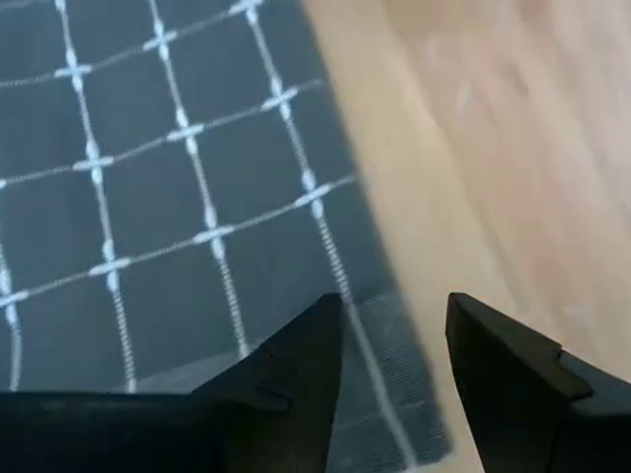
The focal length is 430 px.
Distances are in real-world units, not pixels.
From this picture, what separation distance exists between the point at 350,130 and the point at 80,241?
0.306ft

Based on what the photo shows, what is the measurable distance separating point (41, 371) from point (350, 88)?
0.131m

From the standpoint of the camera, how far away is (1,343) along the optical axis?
0.433ft

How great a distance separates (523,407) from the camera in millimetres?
62

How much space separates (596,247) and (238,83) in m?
0.130

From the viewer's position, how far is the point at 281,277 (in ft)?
0.431

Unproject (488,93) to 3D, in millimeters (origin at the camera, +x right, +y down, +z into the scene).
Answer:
(61, -50, 145)

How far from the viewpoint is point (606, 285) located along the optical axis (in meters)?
0.125

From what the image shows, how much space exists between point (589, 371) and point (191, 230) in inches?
4.43

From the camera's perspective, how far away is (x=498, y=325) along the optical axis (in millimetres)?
80

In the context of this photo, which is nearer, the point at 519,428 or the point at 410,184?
the point at 519,428

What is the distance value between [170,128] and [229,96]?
0.074 ft

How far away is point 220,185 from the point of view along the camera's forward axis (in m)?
0.140

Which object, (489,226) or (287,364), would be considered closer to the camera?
(287,364)

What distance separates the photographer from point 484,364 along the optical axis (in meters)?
0.076

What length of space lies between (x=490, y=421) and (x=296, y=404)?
0.038 m

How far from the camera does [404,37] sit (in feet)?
0.498

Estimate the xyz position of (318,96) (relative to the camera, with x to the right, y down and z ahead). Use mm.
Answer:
(1, -48, 146)

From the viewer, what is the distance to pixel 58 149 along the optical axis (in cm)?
14.7

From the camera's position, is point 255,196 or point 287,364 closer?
point 287,364

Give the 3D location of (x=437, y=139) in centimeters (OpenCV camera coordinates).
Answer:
(4.1, -3.3, 14.2)
